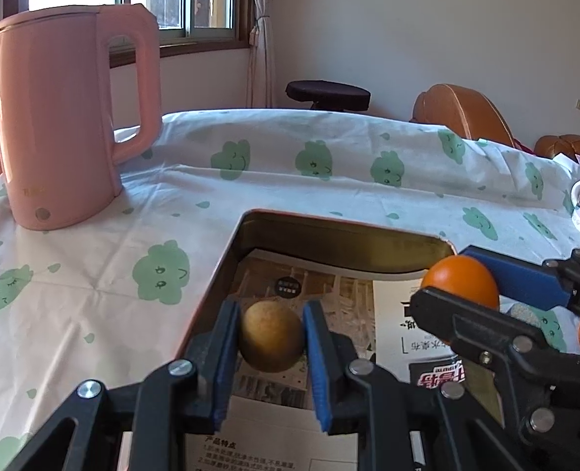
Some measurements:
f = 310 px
Between the surface at column 332, row 326 and the surface at column 347, row 341, the one closer to the camera is the surface at column 347, row 341.
From the lens, the surface at column 56, row 198 is about 23 cm away.
The range from the camera to the surface at column 161, row 51 is 116 cm.
From the lens, the surface at column 157, row 360 is about 15 cm away.
A string stretched from the surface at column 347, row 341 to the surface at column 80, row 14 would measure 31 cm.
